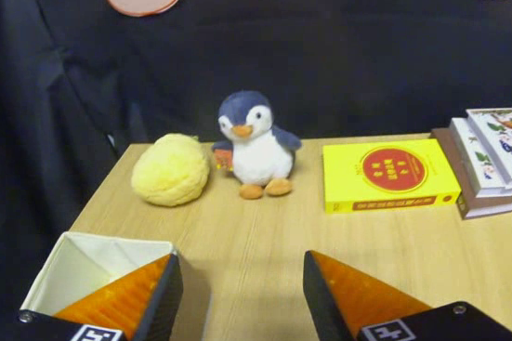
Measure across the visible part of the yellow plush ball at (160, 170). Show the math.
Physical size ≈ 15.5 cm
Opposite edges: (132, 170), (210, 170)
Size in pixels = 210 − 132 = 78 px
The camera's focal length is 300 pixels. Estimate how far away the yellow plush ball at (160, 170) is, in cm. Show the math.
Distance from the camera = focal length × physical size / size in pixels = 300 × 15.5 / 78 = 59.6 cm
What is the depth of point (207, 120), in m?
0.92
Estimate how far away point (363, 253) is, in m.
0.42
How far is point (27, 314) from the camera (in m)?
0.06
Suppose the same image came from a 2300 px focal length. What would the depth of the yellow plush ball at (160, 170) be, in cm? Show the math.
Distance from the camera = focal length × physical size / size in pixels = 2300 × 15.5 / 78 = 457.1 cm
